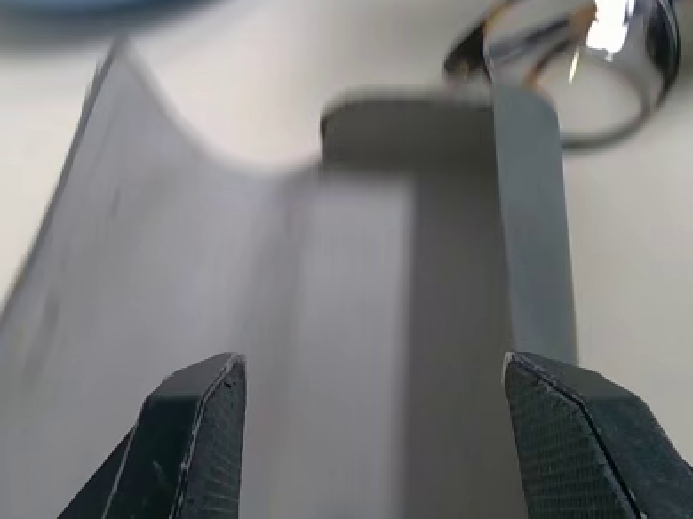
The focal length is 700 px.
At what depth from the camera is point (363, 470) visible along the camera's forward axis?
144 mm

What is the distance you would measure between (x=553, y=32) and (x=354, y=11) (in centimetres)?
6.3

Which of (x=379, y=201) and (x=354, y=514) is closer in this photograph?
(x=354, y=514)

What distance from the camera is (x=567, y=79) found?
20.0 cm

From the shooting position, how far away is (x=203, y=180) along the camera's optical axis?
196mm

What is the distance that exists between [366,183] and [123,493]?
134mm

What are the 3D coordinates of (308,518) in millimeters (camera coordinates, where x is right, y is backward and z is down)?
(-8, -139, 53)

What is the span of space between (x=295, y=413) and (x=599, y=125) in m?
0.110

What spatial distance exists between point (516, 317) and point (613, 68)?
0.089 m

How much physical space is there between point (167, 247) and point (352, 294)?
51 millimetres

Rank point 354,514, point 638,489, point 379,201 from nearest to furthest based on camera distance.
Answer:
point 638,489
point 354,514
point 379,201

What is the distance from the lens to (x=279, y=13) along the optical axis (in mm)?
234

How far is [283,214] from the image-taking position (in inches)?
7.39

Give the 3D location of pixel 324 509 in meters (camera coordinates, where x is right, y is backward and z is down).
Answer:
(-0.005, -0.140, 0.051)

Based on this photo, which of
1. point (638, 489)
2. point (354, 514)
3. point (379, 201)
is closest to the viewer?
point (638, 489)

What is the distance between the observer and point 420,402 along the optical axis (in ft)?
0.499

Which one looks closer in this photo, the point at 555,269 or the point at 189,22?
the point at 555,269

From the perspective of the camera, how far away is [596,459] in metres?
0.070

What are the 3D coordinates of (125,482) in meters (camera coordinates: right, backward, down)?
(-0.022, -0.066, 0.022)

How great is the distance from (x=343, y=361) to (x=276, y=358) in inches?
0.63

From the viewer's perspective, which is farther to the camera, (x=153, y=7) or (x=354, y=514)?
(x=153, y=7)

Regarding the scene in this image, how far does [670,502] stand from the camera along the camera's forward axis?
64 millimetres

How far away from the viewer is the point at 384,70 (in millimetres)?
212
